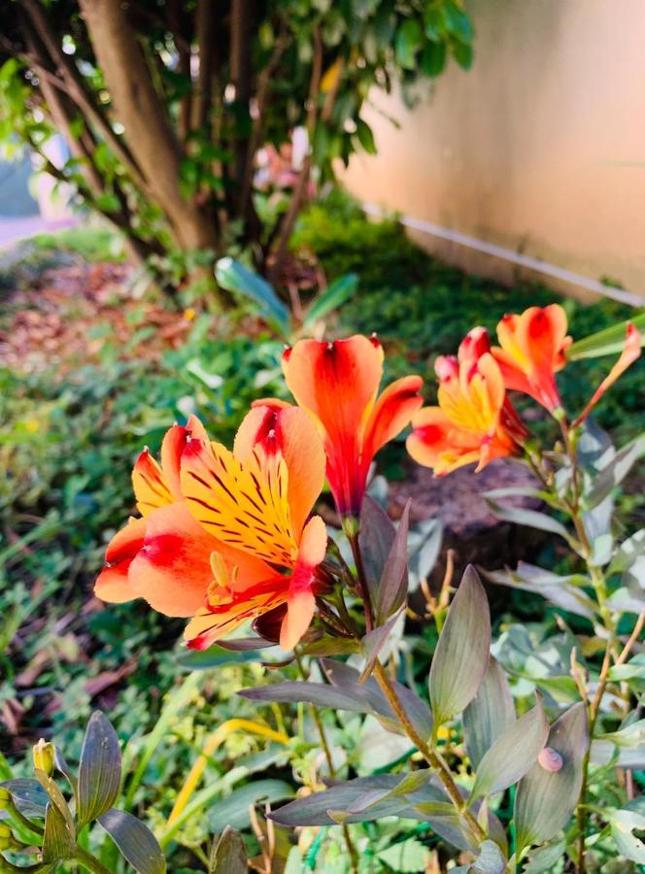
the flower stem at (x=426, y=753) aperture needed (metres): 0.003
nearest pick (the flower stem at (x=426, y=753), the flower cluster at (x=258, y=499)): flower cluster
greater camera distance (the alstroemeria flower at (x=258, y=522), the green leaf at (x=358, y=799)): green leaf
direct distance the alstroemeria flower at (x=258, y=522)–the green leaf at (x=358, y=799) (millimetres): 101
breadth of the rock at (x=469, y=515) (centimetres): 10.8
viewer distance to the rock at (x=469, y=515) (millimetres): 579
